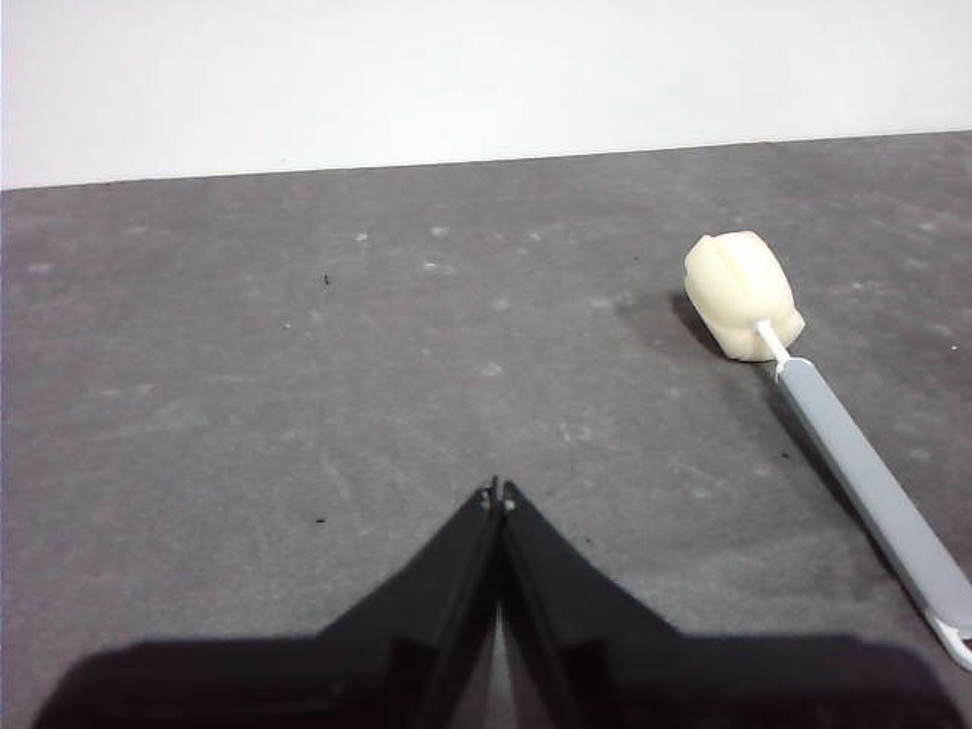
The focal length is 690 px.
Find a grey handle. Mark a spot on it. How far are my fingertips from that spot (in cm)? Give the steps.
Where the fingertips would meet: pixel (497, 504), depth ≈ 13.3 cm
Grey handle: pixel (930, 573), depth ≈ 25.5 cm
Ahead = object depth - fingertip depth = 25.5 - 13.3 = 12.2 cm
Right of the fingertips ≈ 16.0 cm
Down from the fingertips ≈ 5.0 cm
Straight-line distance = √(ahead² + right² + down²) = √(12.2² + 16.0² + 5.0²) = 20.7 cm
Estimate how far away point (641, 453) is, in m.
0.334
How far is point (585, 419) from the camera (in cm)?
35.7
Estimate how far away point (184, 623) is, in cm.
25.1
